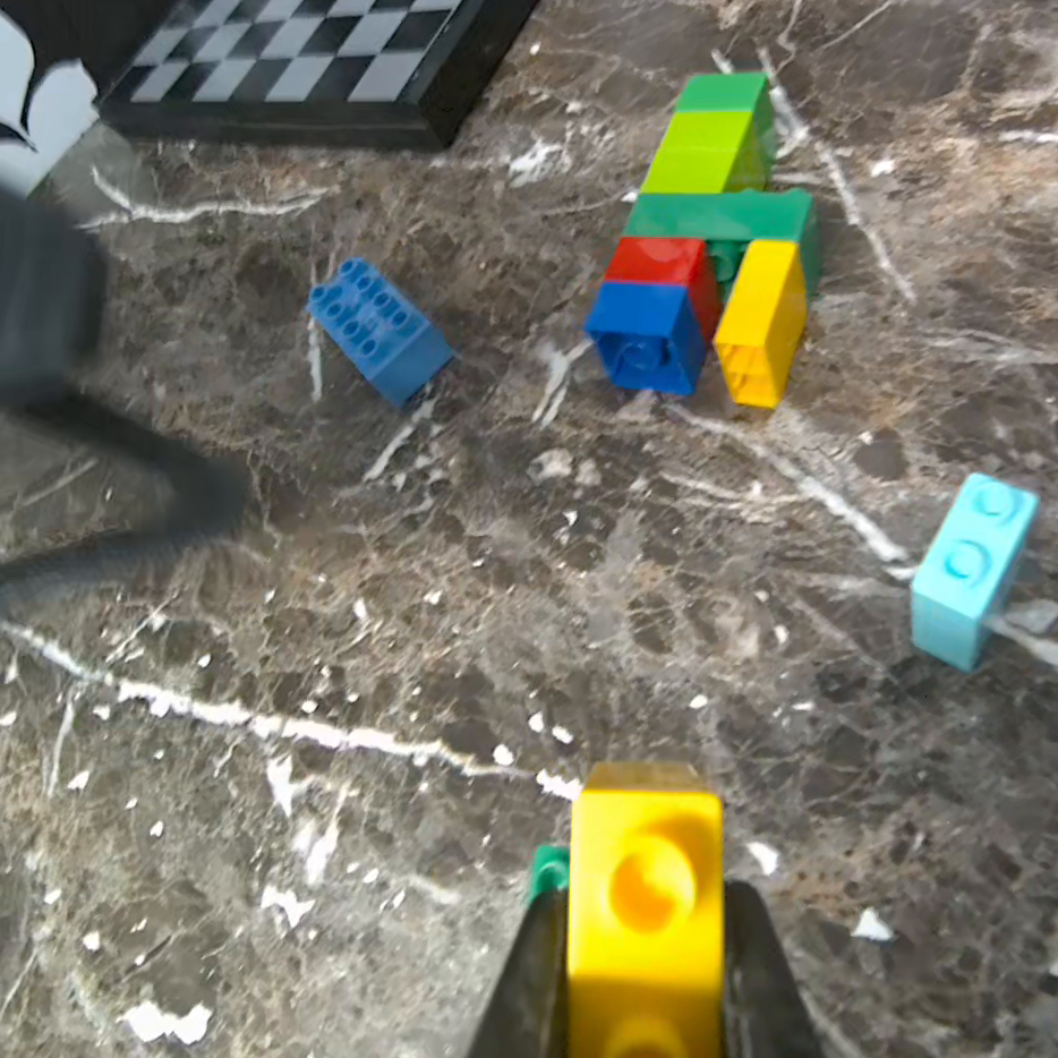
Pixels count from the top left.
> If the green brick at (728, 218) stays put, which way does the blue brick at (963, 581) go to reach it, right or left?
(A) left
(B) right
(A)
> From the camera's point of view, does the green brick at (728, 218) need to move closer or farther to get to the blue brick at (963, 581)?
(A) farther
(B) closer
(B)
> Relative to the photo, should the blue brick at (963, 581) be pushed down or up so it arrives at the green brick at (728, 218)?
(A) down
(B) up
(B)
